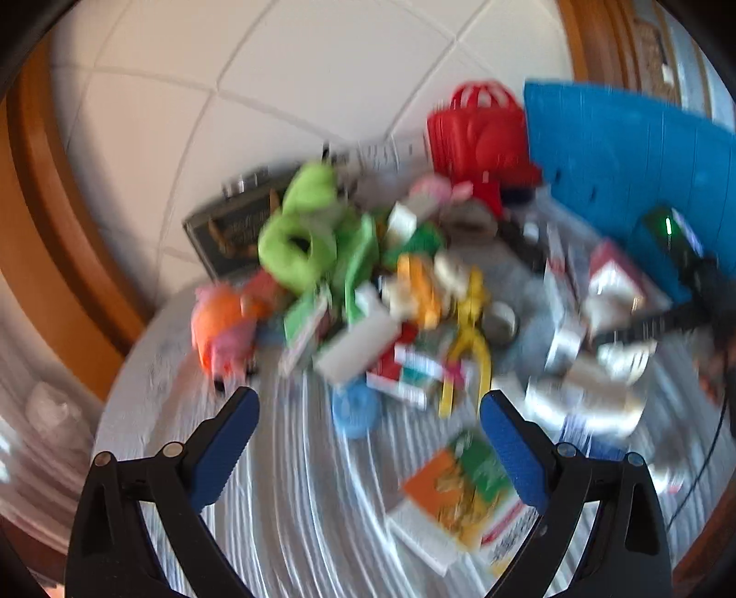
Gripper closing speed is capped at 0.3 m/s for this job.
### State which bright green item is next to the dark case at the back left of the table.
a green plush toy

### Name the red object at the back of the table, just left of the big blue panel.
a red bag with handles

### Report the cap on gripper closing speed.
0.3 m/s

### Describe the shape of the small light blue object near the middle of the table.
It looks round.

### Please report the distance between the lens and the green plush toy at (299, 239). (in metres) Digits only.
0.352

